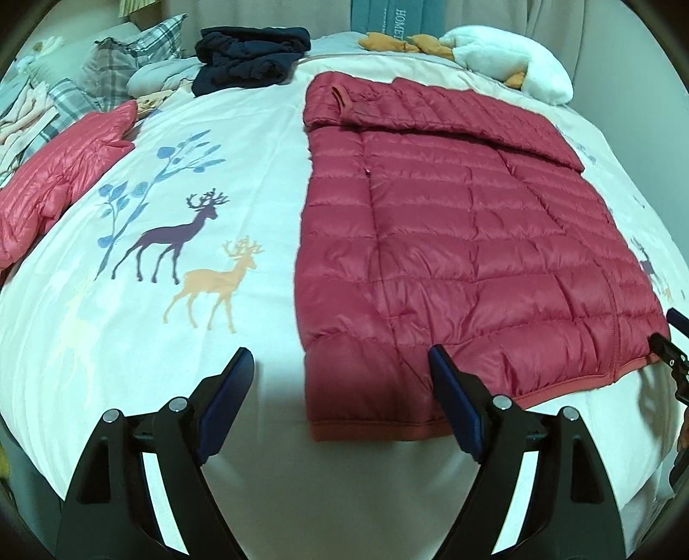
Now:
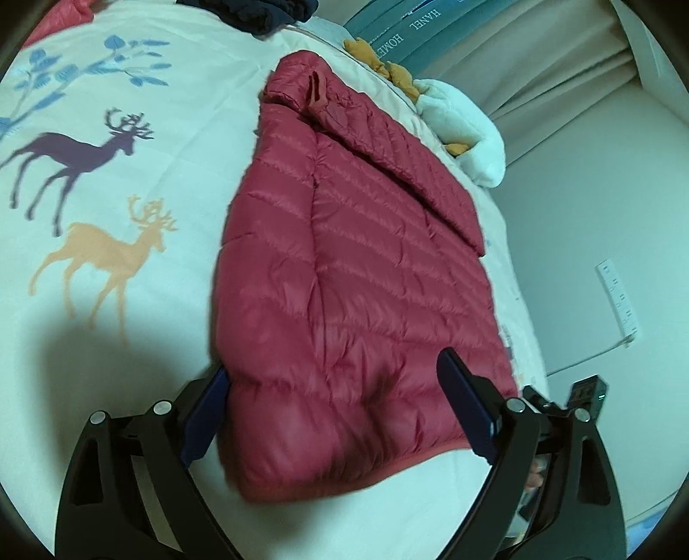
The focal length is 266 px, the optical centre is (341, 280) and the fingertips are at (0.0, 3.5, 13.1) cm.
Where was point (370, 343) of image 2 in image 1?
[433, 288]
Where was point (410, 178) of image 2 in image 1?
[463, 127]
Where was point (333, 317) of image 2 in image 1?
[389, 274]
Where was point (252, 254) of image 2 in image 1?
[311, 247]
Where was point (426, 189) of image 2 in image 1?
[485, 130]
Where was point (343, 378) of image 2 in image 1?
[407, 324]
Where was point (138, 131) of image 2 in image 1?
[216, 201]
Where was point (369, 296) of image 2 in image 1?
[426, 247]
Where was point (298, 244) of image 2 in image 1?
[355, 226]
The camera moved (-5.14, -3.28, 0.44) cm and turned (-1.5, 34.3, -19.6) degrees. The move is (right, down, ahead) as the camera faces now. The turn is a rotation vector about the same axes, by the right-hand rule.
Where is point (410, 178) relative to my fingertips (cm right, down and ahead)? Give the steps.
Match in image 1: (463, 127)
Lens distortion: too large to triangulate
Estimated depth ~ 28.5 cm
Right of the camera ~ 8.0 cm
Down from the camera ~ -11.8 cm
From the fingertips = (right, down, depth) - fingertips = (8.0, -11.8, 28.5) - (0.0, 3.5, 13.1) = (8.0, -15.3, 15.4) cm
Between the fingers? no
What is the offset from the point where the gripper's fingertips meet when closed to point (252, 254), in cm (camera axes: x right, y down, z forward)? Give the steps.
Match in image 1: (311, 247)
Lens distortion: small
Corrected for the turn = (311, 247) rotated by (1.5, -34.3, 19.6) degrees = (137, 186)
Disparity in x = 137 - 252 = -115 px
Pixels from centre = 137 - 341 = -204 px
Depth = (focal length * move right - pixels from centre * move ahead) / disparity = (266 * (-5.14) - (-204) * 0.44) / (-115) = (-1367.24 - (-89.76)) / (-115) = -1277.48 / (-115) = 11.1 cm
Right of the camera ~ -3.9 cm
Down from the camera ~ -1.1 cm
From the fingertips = (right, down, depth) - fingertips = (-3.9, -1.1, 11.1) - (0.0, 3.5, 13.1) = (-3.9, -4.6, -2.0) cm
Between the fingers? no
